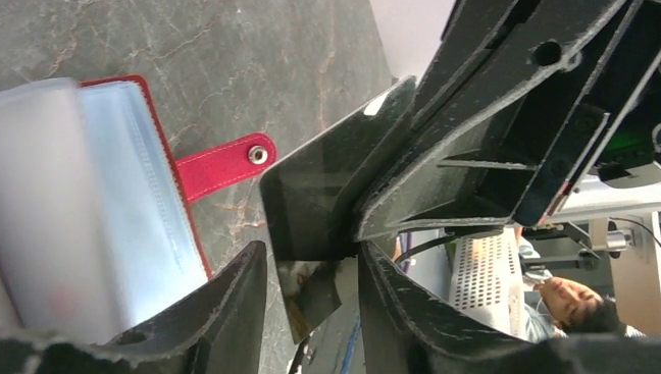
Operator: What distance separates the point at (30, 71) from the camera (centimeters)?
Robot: 14.5
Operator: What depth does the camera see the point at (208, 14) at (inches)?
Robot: 9.8
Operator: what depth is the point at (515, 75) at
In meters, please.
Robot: 0.136
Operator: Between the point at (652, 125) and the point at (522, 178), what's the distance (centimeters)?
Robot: 11.6
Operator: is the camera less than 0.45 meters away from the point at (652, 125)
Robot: Yes
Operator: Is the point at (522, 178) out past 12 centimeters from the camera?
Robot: Yes
